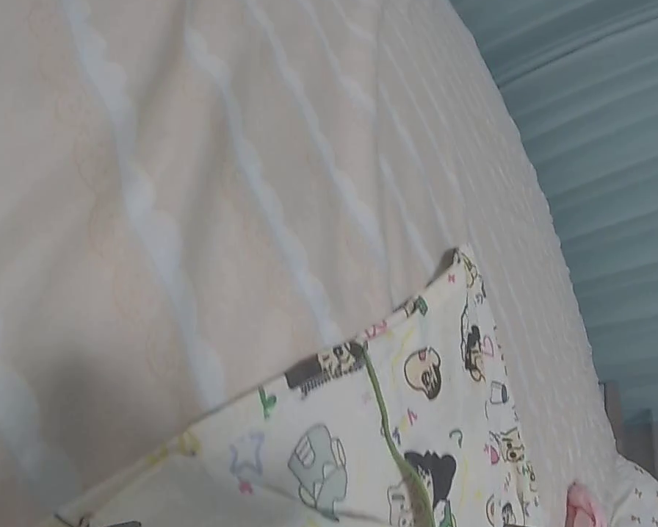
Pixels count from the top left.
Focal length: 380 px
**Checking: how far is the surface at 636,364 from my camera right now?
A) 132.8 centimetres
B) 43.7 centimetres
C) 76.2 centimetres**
A)

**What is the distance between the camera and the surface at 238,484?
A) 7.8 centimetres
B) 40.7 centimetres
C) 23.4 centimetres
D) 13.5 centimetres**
D)

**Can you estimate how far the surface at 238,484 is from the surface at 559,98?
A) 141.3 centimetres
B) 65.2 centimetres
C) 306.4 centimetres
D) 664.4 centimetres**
A)

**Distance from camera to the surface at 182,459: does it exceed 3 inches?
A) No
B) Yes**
B)

